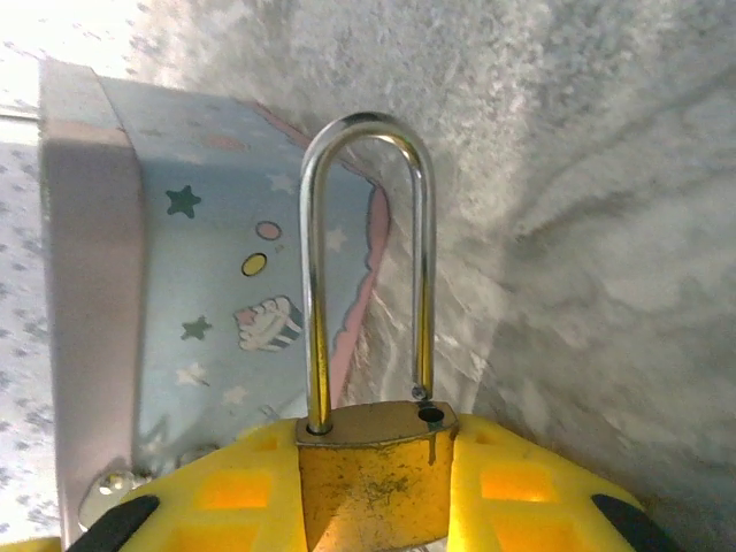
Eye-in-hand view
Point (163, 481) is less than 4 cm from camera, true?
no
depth from camera for point (2, 415)
(in centimetres)
roughly 55 cm
Is point (681, 322) nearer to the camera than point (155, 358), or the other way round?
point (681, 322)
how far away is the brass padlock at (370, 466) from the camera in this shot
(in centimetres)
roughly 7 cm
How far is point (428, 108) from me, looking through this camera? (in centimetres)
roughly 10 cm
How far is it from the silvery shackle at (312, 254) over to the brass padlock at (370, 466)? (in centimetres)
roughly 4 cm
What's the range from the camera to the silvery shackle at (312, 254)? (in centimetres)
roughly 7 cm
Say the depth of point (277, 155). (in centimetres)
roughly 11 cm
